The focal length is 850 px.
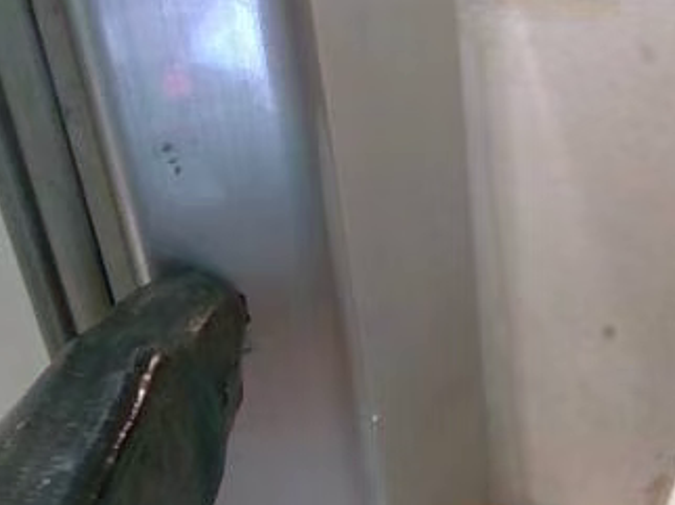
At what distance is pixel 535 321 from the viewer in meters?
0.989

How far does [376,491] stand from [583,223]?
80.7 centimetres

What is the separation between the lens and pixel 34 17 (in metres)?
0.100

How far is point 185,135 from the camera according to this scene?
102 millimetres

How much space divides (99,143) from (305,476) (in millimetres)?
55

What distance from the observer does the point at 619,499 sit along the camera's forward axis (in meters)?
1.007

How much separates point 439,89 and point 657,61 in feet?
0.686

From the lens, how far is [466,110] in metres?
0.936

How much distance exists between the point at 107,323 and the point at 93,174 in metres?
0.026

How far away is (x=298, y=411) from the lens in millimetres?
118

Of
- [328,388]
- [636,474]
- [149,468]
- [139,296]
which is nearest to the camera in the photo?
[149,468]

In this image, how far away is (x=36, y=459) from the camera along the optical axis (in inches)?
2.56

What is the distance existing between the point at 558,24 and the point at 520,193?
19.2 centimetres

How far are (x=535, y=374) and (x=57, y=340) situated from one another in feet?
3.132

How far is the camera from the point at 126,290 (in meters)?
0.109

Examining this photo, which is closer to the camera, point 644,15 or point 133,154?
point 133,154

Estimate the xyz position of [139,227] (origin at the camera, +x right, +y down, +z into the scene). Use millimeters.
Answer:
(-24, -3, 105)

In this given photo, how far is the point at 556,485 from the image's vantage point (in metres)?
1.070

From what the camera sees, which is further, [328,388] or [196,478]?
[328,388]

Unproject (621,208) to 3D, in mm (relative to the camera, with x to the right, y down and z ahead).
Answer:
(295, -46, 860)

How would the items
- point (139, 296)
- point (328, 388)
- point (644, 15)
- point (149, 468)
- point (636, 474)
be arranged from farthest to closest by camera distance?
point (636, 474)
point (644, 15)
point (328, 388)
point (139, 296)
point (149, 468)

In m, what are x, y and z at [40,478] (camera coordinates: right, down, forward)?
(-0.021, 0.016, 0.063)
